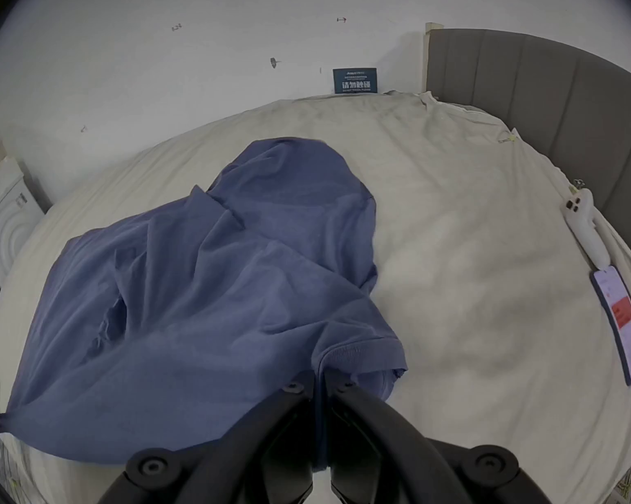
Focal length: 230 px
<question>What distance separates the surface at (191,368) from the camera (millimeters)?</question>
<answer>154 mm from the camera.</answer>
<question>What distance separates the surface at (301,164) from the surface at (466,334) (millimeters)?</question>
<answer>Roughly 262 mm in a straight line.</answer>
<question>Please tell me the depth of the surface at (265,173) as seen from the camera. Report lengths in millimeters.</question>
<answer>Estimated at 280 mm.</answer>
<question>Estimate how far from the lens the surface at (476,145) is. Report lengths in millimeters.</question>
<answer>Depth: 349 mm.</answer>
<question>I want to know how far the surface at (235,446) is from the camera. Report lengths in millimeters.</question>
<answer>Somewhere near 47 mm.</answer>
<question>Which one is closer to the lens, the surface at (221,100) or the surface at (301,164), in this image?</question>
<answer>The surface at (301,164), I think.</answer>
<question>For this image, determine the depth of the surface at (466,334). Report lengths in millimeters.</question>
<answer>Somewhere near 151 mm.</answer>
